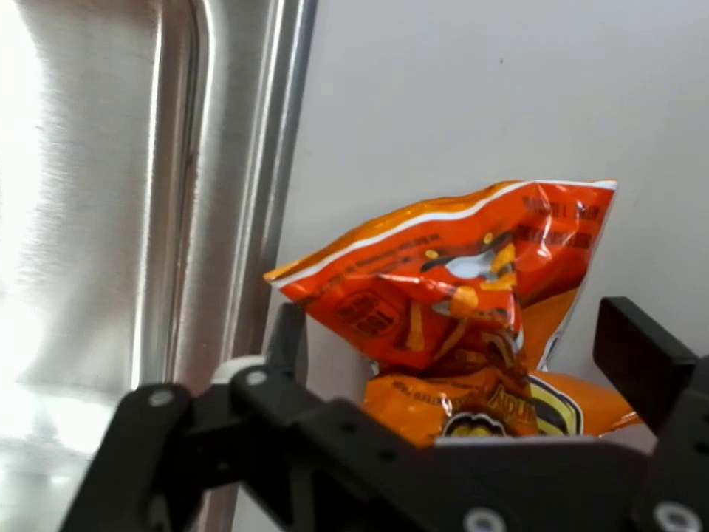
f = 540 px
Quick one: depth of the surface at (71,478) in inches? about 12.4 inches
depth of the surface at (220,314)
Use inches. about 8.1 inches
Quick one: depth of the surface at (63,290) in inches? about 12.2 inches
